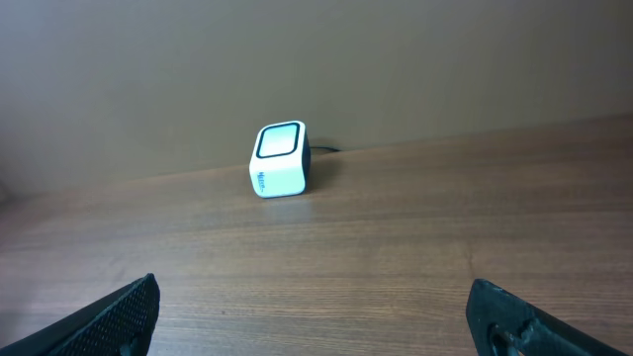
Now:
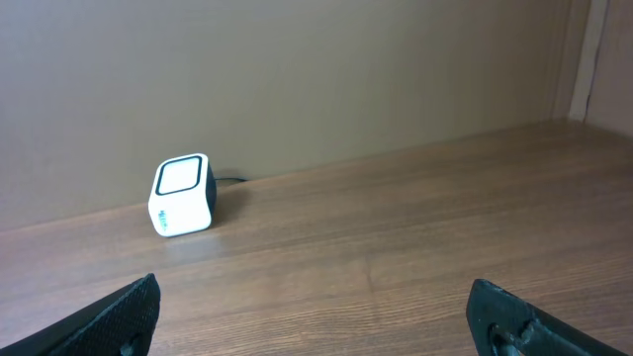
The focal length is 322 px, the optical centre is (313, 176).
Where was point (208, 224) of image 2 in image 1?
[302, 190]
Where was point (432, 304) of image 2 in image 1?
[549, 303]
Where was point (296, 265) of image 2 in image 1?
[389, 239]
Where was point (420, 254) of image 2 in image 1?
[535, 246]
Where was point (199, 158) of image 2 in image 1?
[297, 125]
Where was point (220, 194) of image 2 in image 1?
[314, 162]
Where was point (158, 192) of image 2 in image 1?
[258, 155]
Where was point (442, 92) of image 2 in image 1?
[580, 62]
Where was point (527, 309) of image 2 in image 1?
on the gripper
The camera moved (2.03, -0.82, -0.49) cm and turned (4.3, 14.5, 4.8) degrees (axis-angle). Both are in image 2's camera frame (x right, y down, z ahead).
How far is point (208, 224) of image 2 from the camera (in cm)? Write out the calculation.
Match in image 1: (302, 190)
Lens distortion: small
Without the rotation = (302, 190) rotated by (-4.3, -14.5, -4.8) degrees = (220, 220)
Parallax in x = 220 - 208 = 12 px
Pixels from centre = 220 - 313 = -93 px
Depth = (focal length * move right - pixels from centre * move ahead) / parallax = (322 * 2.03 - (-93) * (-0.49)) / 12 = (653.66 - 45.57) / 12 = 608.09 / 12 = 50.7 cm
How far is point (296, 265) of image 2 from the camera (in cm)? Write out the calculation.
Match in image 1: (389, 239)
Lens distortion: small
Without the rotation = (389, 239) rotated by (-4.3, -14.5, -4.8) degrees = (313, 259)
Parallax in x = 313 - 296 = 17 px
Pixels from centre = 313 - 313 = 0 px
Depth = (focal length * move right - pixels from centre * move ahead) / parallax = (322 * 2.03 - 0 * (-0.49)) / 17 = (653.66 - 0) / 17 = 653.66 / 17 = 38.5 cm
